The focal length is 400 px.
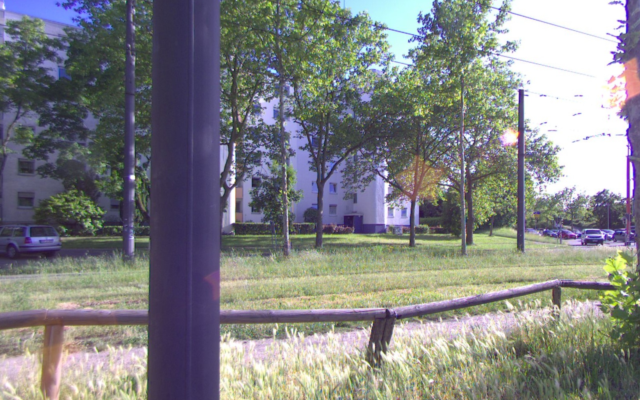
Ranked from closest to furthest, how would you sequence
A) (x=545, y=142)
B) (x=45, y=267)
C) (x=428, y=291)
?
(x=428, y=291)
(x=45, y=267)
(x=545, y=142)

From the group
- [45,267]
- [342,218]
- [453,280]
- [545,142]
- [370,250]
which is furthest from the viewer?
[342,218]

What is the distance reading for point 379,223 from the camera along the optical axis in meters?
51.7

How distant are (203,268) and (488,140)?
22516 millimetres

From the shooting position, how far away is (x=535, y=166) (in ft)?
111

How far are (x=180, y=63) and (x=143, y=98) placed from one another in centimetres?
23

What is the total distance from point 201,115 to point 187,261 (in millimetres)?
9702

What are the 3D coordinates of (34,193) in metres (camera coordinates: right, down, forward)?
(-24.79, -0.50, 36.89)

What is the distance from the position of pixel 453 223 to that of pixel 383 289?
1629 inches

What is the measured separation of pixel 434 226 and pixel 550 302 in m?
50.3

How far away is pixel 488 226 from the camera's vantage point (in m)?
53.7

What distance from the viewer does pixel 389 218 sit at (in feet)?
191

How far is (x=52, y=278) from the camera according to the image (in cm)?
960

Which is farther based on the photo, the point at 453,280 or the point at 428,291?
the point at 453,280

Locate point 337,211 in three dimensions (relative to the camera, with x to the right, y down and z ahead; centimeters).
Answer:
(238, 151, 5342)

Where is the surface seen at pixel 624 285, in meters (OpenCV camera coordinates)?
(3.31, 0.90, 4.15)

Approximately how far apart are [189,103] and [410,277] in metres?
8.67

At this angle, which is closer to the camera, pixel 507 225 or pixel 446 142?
pixel 446 142

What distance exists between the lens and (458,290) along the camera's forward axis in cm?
828

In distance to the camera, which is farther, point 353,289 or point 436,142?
point 436,142

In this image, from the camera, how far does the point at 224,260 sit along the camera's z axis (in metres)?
13.8

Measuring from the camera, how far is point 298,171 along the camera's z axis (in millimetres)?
50674

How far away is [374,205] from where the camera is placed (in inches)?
2027
